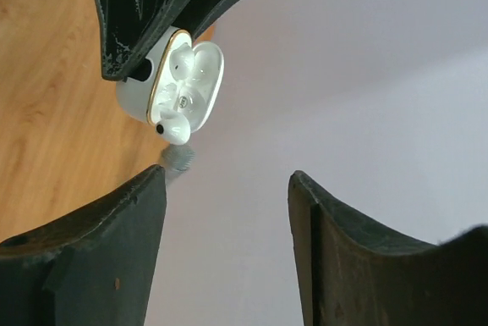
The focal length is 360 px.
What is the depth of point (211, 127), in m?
0.772
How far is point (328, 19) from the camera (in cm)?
74.1
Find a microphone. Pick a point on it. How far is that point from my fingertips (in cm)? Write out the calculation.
Where the fingertips would meet: pixel (226, 176), depth: about 14.9 cm
Microphone: pixel (178, 153), depth: about 54.5 cm
Ahead = object depth - fingertip depth = 54.5 - 14.9 = 39.6 cm
Right of the fingertips: about -8.8 cm
Down from the fingertips: about 1.4 cm
Total distance = sqrt(ahead^2 + right^2 + down^2) = sqrt(39.6^2 + (-8.8)^2 + 1.4^2) = 40.6 cm
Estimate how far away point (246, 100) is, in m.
0.759
